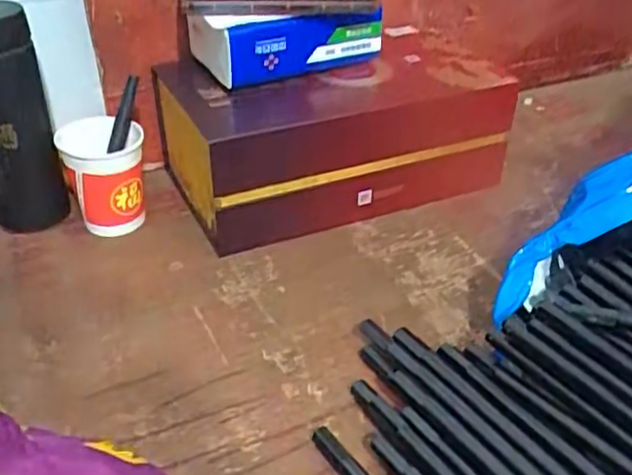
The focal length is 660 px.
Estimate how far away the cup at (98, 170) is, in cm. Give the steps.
Endpoints: (101, 115), (101, 237)
True size ≈ 10.5 cm
Size in the image = 237 - 115 = 122 px
Depth = focal length · true size / size in the image = 660 · 10.5 / 122 = 56.8 cm
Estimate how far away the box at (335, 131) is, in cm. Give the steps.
Endpoints: (163, 156), (515, 110)
True size ≈ 34.2 cm
Size in the image = √((515 - 163)² + (156 - 110)²) = 355 px
Depth = focal length · true size / size in the image = 660 · 34.2 / 355 = 63.6 cm
